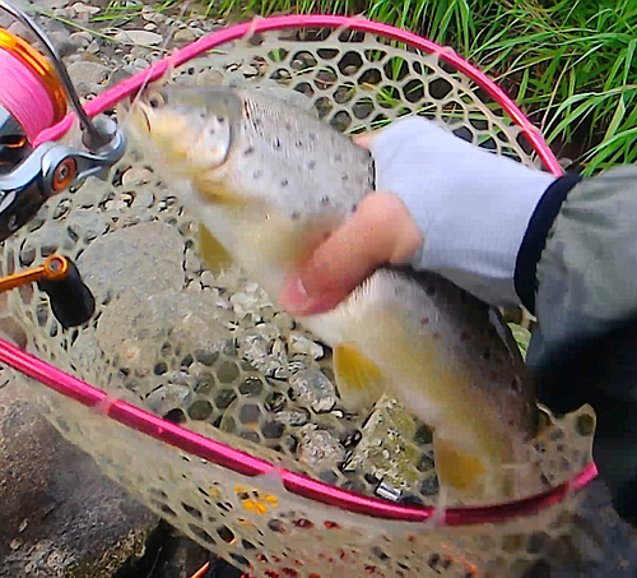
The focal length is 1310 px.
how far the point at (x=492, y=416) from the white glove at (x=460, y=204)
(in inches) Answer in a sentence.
A straight line from the point at (x=492, y=416) to the white glove at (x=460, y=204) would be 4.6 inches long.
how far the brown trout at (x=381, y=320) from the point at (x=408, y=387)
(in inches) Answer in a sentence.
A straight line from the brown trout at (x=381, y=320) to the point at (x=408, y=387) would be 1.6 inches long.
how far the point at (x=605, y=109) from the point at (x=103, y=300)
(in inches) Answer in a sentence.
A straight line from the point at (x=605, y=109) to the point at (x=103, y=300) would be 15.5 inches long.
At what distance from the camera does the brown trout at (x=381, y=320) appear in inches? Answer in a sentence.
In this image, the depth of the brown trout at (x=381, y=320) is roughly 26.7 inches.
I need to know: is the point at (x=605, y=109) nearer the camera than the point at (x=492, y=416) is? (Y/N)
N
